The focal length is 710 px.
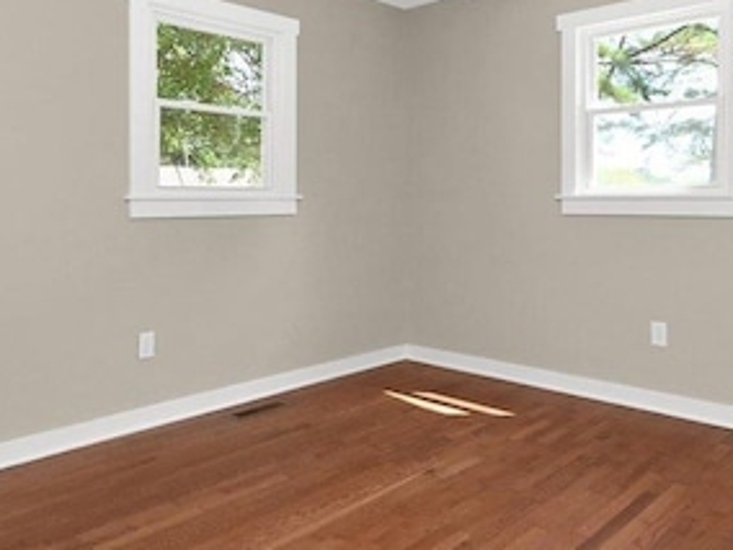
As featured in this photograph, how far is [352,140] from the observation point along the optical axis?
473 cm

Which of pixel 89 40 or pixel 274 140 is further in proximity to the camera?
pixel 274 140

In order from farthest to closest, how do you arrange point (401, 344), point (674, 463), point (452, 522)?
point (401, 344) > point (674, 463) > point (452, 522)

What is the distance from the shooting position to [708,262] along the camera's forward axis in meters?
3.65

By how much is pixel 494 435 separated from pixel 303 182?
1.94 metres

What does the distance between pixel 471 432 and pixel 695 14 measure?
250cm

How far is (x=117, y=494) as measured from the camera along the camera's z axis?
2.96m

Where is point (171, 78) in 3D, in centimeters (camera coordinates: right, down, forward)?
(-105, -107, 382)

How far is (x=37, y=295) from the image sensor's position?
3.34 m

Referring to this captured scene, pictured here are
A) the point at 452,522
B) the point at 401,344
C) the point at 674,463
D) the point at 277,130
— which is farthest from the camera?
the point at 401,344

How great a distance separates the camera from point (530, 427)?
3657 mm

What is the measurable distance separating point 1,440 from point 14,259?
0.79 meters

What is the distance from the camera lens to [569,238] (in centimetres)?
424

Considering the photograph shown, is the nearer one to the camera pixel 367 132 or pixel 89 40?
pixel 89 40

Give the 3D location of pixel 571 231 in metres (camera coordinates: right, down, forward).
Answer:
(1.25, -0.28, 4.23)

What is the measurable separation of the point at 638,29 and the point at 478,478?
2650 millimetres

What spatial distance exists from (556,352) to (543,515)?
180 centimetres

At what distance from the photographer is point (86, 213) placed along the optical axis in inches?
137

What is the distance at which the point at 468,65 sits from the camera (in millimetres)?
4667

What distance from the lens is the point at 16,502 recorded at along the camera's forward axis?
291 cm

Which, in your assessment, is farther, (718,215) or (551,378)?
(551,378)

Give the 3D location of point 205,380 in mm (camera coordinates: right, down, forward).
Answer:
(-873, 563, 4016)

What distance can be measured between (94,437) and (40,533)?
36.9 inches
